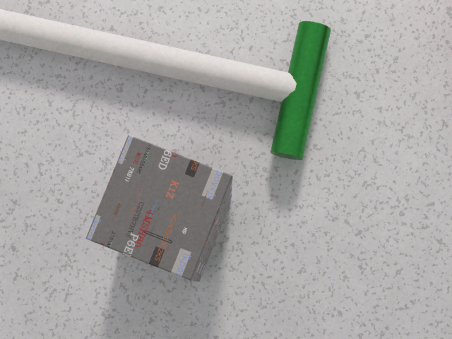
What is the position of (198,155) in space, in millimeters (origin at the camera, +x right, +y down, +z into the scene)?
(-22, -11, 839)

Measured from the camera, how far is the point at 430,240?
2.728 feet

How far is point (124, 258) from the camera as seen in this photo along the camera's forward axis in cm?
83.0

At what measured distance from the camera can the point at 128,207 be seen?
2.086 ft

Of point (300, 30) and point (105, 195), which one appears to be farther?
point (300, 30)

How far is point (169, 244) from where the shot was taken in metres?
0.633

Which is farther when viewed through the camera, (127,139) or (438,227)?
(438,227)

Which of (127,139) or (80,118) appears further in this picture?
(80,118)

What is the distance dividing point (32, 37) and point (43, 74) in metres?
0.035

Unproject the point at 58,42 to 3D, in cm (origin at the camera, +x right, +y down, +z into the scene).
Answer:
(-13.6, -10.3, 82.6)

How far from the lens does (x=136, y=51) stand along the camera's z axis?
82.3 centimetres

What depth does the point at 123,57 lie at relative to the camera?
2.706ft

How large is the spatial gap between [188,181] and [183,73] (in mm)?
206

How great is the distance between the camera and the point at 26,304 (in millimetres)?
826

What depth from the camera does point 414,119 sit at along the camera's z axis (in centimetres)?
84.3

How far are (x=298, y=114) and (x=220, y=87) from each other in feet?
0.222
